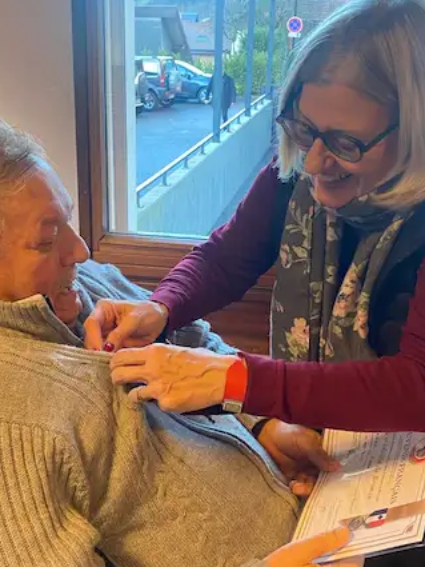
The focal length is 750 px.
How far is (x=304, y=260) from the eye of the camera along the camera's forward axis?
1296 millimetres

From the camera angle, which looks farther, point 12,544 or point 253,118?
point 253,118

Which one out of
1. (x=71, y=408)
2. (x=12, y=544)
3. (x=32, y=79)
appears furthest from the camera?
(x=32, y=79)

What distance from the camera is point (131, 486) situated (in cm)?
98

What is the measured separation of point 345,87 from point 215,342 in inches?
22.0

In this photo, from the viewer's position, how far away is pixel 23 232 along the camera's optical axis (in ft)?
3.23

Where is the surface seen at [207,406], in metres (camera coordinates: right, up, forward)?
(-0.01, -0.17, 1.04)

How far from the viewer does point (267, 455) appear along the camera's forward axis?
125 centimetres

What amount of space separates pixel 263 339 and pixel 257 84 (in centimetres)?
61

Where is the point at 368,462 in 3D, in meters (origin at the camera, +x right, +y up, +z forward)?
(0.25, -0.28, 1.19)

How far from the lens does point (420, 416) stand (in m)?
1.07

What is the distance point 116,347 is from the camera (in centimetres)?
114

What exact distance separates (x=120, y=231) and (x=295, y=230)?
2.08ft

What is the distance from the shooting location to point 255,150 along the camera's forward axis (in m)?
1.77

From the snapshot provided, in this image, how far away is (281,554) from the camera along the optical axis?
0.97 meters

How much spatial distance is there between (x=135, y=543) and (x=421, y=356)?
471mm

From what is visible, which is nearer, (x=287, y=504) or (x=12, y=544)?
(x=12, y=544)

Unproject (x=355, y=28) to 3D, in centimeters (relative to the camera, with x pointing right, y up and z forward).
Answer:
(21, 37, 110)

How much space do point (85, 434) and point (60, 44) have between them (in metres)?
1.01

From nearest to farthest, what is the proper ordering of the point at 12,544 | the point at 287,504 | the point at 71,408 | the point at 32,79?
the point at 12,544
the point at 71,408
the point at 287,504
the point at 32,79

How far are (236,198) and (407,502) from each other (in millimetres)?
930

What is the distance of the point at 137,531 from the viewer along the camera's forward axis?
992mm

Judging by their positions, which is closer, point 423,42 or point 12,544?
point 12,544
